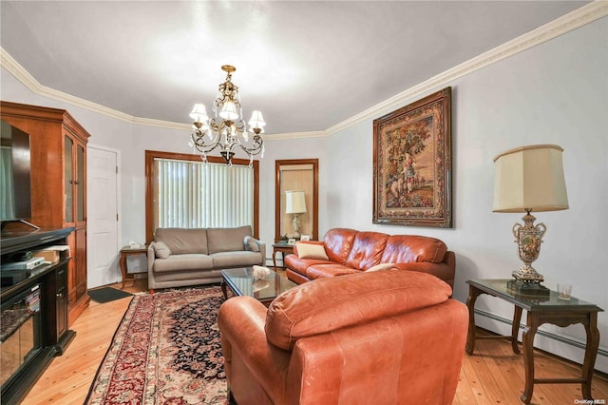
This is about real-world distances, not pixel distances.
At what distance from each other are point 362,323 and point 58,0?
300 centimetres

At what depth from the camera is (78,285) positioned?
10.6 feet

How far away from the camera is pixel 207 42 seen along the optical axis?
8.48 ft

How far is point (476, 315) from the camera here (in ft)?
9.74

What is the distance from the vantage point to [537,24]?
7.72 ft

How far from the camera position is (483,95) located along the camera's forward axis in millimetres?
2883

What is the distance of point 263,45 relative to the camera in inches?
104

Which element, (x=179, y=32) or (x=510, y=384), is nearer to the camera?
(x=510, y=384)

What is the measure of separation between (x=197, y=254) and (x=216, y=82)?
273cm

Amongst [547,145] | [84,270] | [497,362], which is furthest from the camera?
[84,270]

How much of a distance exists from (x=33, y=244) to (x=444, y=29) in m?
3.65

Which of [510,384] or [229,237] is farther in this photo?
[229,237]

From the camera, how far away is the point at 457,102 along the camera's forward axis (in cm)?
314

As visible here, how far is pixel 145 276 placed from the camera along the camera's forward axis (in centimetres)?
480

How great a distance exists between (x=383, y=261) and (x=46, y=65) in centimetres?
436

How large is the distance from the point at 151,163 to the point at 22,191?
278 cm

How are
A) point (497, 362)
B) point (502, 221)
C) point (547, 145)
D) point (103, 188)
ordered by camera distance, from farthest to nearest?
point (103, 188)
point (502, 221)
point (497, 362)
point (547, 145)

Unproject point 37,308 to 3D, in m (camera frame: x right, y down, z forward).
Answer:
(-2.14, 0.85, 2.25)

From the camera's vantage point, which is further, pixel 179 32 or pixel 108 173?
pixel 108 173

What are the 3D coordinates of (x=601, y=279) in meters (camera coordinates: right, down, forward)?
(2.20, 0.56, 2.07)

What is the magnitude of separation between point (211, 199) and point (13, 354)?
3786mm

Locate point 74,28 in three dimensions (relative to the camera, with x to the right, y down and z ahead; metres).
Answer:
(-1.96, -1.49, 2.39)

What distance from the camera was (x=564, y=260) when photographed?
2.26 m
